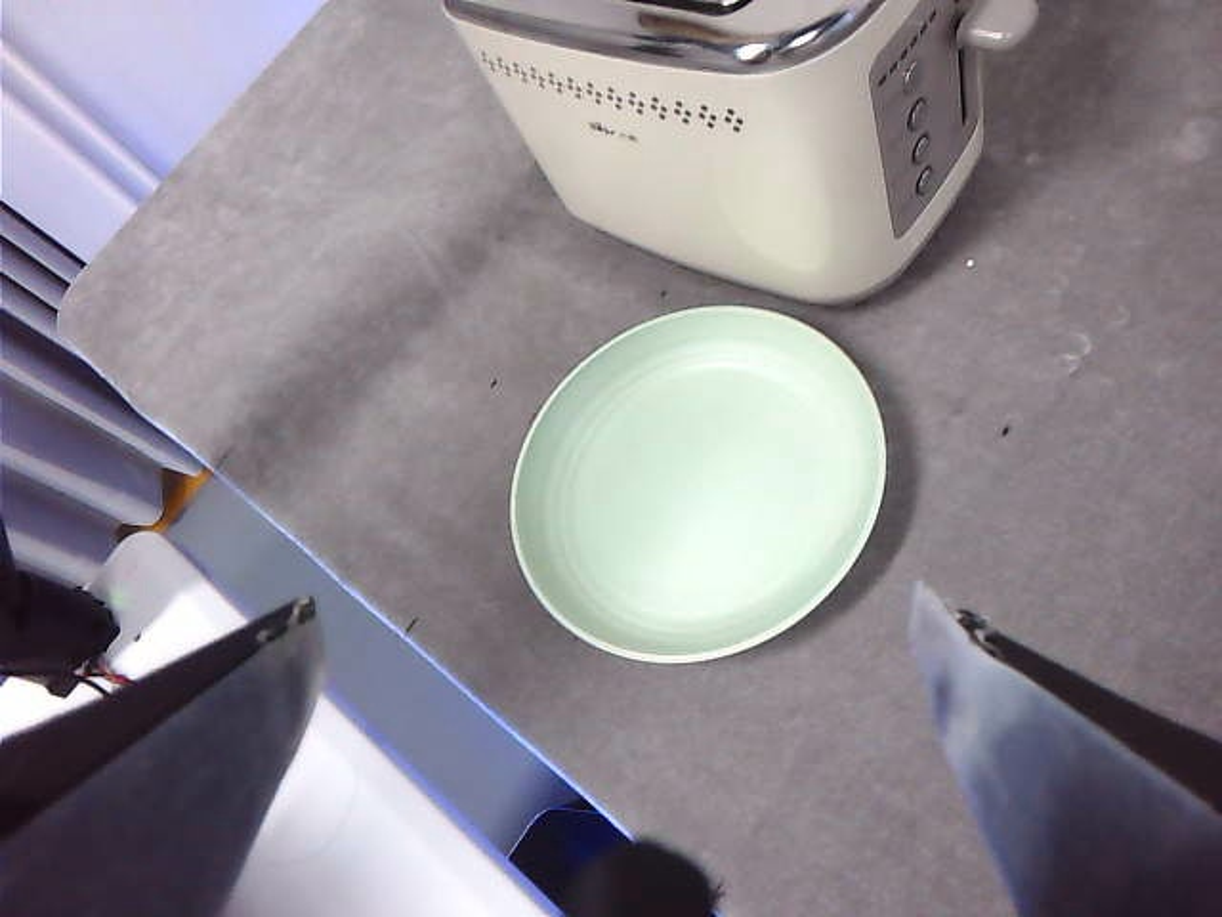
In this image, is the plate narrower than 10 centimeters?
no
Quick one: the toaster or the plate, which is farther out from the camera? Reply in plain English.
The plate is more distant.
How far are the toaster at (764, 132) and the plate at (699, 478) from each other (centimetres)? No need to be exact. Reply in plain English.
Somewhere around 18 centimeters.
